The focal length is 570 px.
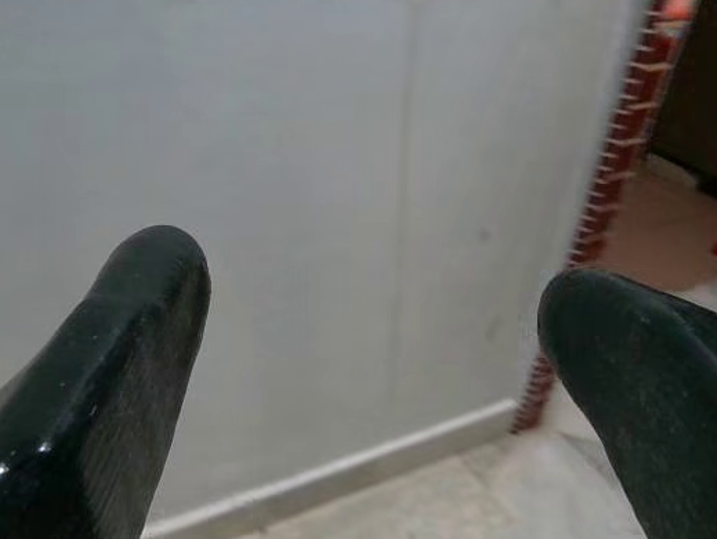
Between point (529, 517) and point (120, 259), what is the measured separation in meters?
1.02

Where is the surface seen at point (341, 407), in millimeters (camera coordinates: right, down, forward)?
(-26, 208, 869)

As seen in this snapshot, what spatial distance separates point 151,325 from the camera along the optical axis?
0.239 ft

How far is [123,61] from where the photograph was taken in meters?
0.49

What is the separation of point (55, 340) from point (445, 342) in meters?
0.84

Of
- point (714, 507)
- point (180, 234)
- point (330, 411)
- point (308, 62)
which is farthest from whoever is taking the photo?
point (330, 411)

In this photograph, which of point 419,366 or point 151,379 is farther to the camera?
point 419,366

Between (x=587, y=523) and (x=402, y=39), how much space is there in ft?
2.75

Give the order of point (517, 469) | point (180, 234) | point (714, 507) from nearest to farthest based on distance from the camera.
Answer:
1. point (714, 507)
2. point (180, 234)
3. point (517, 469)

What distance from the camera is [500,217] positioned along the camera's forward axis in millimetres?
802

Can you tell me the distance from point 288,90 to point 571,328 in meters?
0.52

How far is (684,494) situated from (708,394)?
0.045 ft

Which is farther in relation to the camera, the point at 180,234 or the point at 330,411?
the point at 330,411

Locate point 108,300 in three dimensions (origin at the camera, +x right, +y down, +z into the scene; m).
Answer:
(-0.033, 0.004, 0.074)

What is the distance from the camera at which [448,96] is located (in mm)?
650

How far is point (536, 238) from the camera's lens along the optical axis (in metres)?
0.85

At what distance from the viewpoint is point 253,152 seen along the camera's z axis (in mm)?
588

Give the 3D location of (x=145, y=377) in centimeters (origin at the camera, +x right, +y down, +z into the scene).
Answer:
(-2.7, 1.4, 7.1)

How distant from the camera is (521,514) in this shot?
96.8cm

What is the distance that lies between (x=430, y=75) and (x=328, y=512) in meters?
0.71

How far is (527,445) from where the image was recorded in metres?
1.07

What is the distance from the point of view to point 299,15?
53.4 centimetres

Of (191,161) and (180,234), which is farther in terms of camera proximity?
(191,161)
